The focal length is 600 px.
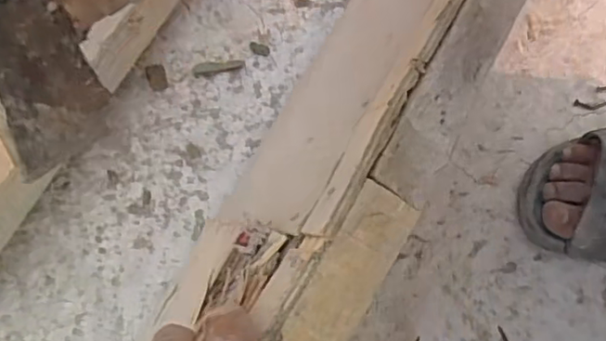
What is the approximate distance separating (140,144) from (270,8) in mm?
172

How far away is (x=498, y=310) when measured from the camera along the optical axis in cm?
47.6

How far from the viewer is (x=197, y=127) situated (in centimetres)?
55.5

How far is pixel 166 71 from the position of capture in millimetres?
571

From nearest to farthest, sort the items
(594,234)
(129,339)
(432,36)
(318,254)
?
(318,254), (432,36), (594,234), (129,339)

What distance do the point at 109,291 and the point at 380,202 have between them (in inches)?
11.40

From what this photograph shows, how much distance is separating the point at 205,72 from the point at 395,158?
289 mm

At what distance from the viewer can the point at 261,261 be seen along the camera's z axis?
337mm

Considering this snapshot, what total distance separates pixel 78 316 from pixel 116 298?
0.032 metres

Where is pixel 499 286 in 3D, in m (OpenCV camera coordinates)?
(0.165, 0.097, 0.482)

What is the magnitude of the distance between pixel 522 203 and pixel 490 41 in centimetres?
16.7

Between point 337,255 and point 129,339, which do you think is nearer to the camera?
point 337,255

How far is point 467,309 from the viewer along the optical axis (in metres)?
0.479

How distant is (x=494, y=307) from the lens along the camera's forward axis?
0.477 m

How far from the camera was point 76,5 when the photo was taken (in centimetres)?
22.8

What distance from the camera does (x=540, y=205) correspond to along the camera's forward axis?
47.9cm

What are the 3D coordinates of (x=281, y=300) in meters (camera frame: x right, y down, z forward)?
(-0.009, 0.065, 0.300)

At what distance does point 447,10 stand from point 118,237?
332 millimetres

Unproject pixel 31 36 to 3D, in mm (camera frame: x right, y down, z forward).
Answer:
(-86, -42, 215)

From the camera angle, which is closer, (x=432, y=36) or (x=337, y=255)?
(x=337, y=255)

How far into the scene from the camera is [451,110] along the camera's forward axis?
1.124ft

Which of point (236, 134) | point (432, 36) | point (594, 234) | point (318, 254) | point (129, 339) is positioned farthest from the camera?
point (236, 134)

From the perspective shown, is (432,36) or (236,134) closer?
(432,36)
